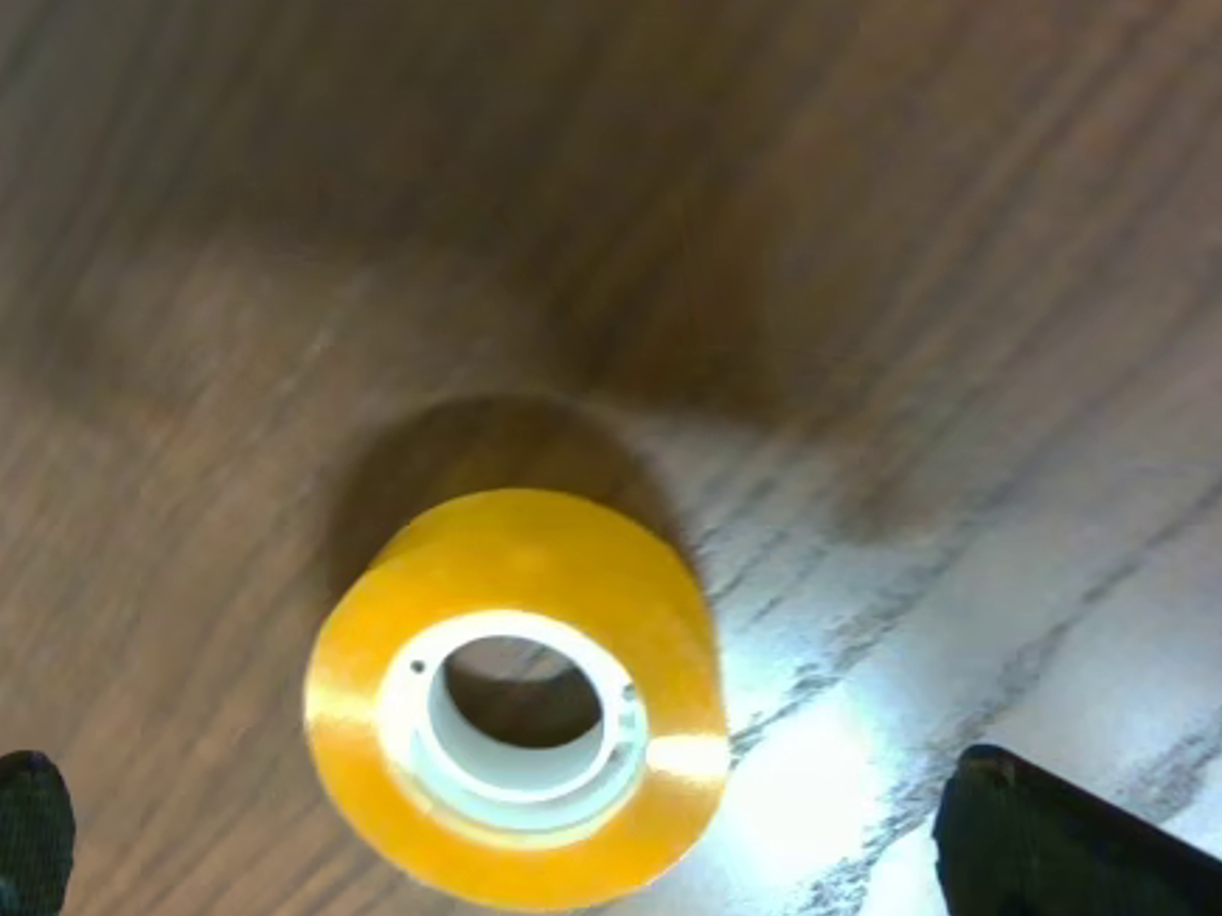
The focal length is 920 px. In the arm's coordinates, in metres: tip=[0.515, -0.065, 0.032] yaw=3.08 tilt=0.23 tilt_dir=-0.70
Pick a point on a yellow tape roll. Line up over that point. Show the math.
Yellow tape roll: pixel (529, 827)
Where the gripper would land: (545, 645)
Error right in the image: about 0.001 m
Error up in the image: about -0.020 m
Image right, in the arm's axes = (cos(yaw), sin(yaw)) = (cos(3.08), sin(3.08)) = (-0.998, 0.062)
Image up, in the arm's axes = (-sin(yaw), cos(yaw)) = (-0.062, -0.998)
Move = error right * image right + error up * image up = 0.001 * (-0.998, 0.062) + (-0.020) * (-0.062, -0.998) = (0.000, 0.020) m
New position = tip + move = (0.515, -0.065) + (0.000, 0.020) = (0.515, -0.045) m
Length of the move = sqrt(0.000^2 + 0.020^2) = 0.02000 m
Lined up to begin with (within 0.02 m)? 0.02000 >= 0.02, so no
